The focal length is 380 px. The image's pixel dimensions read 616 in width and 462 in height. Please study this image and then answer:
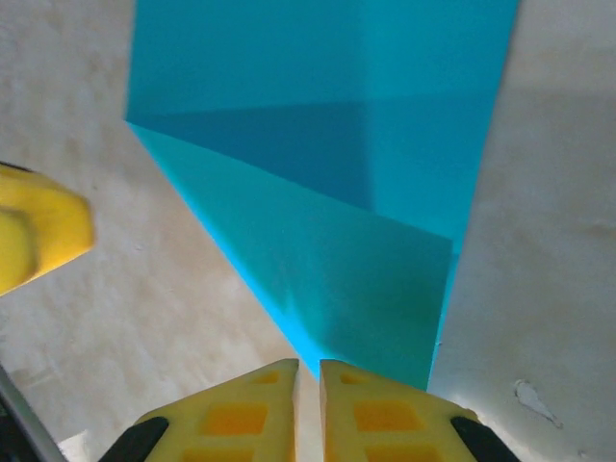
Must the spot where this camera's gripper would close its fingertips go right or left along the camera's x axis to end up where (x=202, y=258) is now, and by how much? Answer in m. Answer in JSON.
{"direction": "left", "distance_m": 0.047}

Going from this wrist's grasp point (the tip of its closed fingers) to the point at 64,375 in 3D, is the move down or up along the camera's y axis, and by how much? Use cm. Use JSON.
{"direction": "down", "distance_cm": 6.3}

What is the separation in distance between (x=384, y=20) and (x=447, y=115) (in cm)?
3.4

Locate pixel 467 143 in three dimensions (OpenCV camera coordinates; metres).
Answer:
(0.042, -0.024, 0.100)

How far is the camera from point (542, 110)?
9.1 centimetres

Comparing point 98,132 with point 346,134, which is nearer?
point 346,134

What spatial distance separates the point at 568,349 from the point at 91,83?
10.03 inches

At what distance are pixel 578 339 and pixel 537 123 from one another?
5.2 centimetres

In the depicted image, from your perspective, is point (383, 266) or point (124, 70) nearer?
point (383, 266)

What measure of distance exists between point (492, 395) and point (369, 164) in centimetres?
7.2

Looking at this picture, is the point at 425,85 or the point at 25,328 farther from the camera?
the point at 25,328

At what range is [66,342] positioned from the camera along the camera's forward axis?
0.837 ft

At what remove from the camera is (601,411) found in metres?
0.087

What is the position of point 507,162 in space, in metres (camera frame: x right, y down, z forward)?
(0.051, -0.019, 0.095)

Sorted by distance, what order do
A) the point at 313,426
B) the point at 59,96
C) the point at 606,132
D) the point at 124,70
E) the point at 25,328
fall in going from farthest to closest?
the point at 25,328 > the point at 59,96 > the point at 124,70 > the point at 313,426 > the point at 606,132

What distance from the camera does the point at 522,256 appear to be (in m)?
0.095

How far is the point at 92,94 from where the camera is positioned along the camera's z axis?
217 millimetres

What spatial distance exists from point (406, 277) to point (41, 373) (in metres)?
0.305

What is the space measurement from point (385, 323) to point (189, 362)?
108mm

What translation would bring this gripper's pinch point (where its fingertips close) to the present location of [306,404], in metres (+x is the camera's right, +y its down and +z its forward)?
(-0.001, 0.026, 0.044)

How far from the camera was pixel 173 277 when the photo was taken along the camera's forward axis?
0.180 m

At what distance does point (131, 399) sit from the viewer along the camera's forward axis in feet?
0.686

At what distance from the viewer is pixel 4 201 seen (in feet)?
0.334

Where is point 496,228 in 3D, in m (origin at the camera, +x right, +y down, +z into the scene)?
(0.049, -0.002, 0.098)

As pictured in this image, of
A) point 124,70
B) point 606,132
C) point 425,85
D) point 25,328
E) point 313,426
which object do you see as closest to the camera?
point 606,132

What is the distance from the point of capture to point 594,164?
85mm

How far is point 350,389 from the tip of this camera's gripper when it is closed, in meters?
0.022
